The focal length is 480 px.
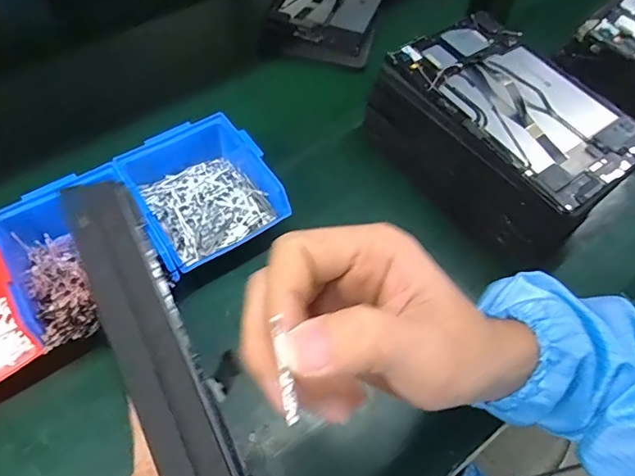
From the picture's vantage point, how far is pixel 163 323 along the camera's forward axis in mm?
180

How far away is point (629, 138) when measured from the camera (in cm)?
44.5

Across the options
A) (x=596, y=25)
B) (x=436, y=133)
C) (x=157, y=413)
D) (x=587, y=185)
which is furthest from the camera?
(x=596, y=25)

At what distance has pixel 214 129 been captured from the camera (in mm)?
518

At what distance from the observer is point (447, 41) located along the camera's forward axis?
51.9 centimetres

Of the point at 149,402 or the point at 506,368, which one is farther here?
the point at 506,368

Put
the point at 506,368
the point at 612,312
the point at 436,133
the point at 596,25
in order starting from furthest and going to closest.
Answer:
1. the point at 596,25
2. the point at 436,133
3. the point at 612,312
4. the point at 506,368

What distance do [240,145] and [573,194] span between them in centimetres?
31.6

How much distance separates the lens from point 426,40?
0.513 metres

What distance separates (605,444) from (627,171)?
23.8 cm

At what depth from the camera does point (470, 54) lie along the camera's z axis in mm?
509

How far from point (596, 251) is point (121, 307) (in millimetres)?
524

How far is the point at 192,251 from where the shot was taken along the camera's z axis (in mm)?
469

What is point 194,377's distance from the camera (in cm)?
17.5

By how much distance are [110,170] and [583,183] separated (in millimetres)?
429

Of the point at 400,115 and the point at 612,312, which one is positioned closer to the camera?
the point at 612,312

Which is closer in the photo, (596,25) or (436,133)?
(436,133)

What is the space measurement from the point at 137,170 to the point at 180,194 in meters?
0.052

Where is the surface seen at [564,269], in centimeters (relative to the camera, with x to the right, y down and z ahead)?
(28.2, 3.6, 54.1)

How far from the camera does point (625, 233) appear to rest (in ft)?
1.753

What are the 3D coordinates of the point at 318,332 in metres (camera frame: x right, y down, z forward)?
(0.000, 0.033, 0.165)

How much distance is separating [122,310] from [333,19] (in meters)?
0.636

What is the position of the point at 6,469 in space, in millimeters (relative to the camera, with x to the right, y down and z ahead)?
(-246, 184, 384)
